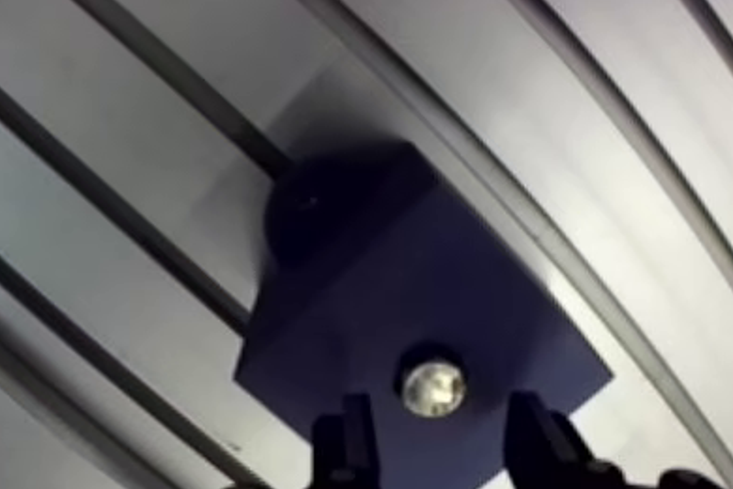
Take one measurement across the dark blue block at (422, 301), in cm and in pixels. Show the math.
Physical size ≈ 7.3 cm
Opposite edges: (287, 426), (495, 235)
Size in pixels = √((495 − 287)² + (426 − 235)²) = 282 px
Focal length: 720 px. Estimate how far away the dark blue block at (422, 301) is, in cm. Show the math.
Distance from the camera = focal length × physical size / size in pixels = 720 × 7.3 / 282 = 18.6 cm
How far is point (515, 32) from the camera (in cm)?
21.5
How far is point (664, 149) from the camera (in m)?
0.23
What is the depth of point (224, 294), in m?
0.26
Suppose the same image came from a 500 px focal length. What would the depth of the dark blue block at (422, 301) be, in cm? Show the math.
Distance from the camera = focal length × physical size / size in pixels = 500 × 7.3 / 282 = 12.9 cm
